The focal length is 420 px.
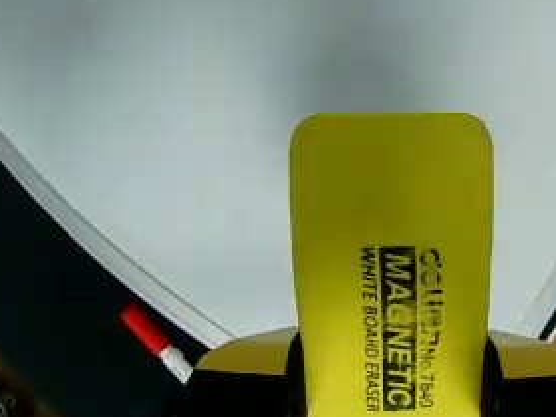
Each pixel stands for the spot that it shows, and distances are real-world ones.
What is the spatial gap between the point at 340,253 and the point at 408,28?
0.204 m

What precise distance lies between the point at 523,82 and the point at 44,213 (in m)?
0.360

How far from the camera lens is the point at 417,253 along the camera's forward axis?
91 millimetres

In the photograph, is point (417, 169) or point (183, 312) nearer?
point (417, 169)

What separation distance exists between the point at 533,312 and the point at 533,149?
0.368 feet

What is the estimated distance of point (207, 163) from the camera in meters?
0.266

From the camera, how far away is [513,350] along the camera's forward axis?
0.088 meters

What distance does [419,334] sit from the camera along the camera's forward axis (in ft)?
0.302

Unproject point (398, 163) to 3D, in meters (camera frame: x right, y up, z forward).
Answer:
(0.027, 0.010, 0.091)

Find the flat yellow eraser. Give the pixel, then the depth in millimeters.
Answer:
[388, 267], 93 millimeters

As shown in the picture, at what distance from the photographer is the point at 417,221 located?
9.1 cm

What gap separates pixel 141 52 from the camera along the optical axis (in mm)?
272

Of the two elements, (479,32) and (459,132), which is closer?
(459,132)

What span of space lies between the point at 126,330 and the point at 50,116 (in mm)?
165

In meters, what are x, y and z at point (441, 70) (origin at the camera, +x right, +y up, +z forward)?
(0.102, 0.087, 0.240)

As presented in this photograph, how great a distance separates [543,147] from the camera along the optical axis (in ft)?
0.760

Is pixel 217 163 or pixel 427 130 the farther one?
pixel 217 163

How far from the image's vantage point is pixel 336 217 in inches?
3.73
